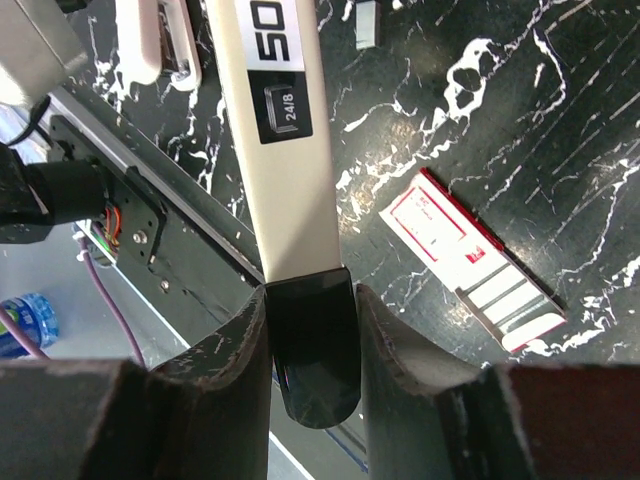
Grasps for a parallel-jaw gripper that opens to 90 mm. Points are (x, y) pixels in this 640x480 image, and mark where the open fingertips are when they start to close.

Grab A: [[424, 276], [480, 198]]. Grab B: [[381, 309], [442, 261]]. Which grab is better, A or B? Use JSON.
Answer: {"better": "A", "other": "finger_hits_object"}

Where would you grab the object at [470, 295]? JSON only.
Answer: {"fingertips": [[432, 287], [511, 227]]}

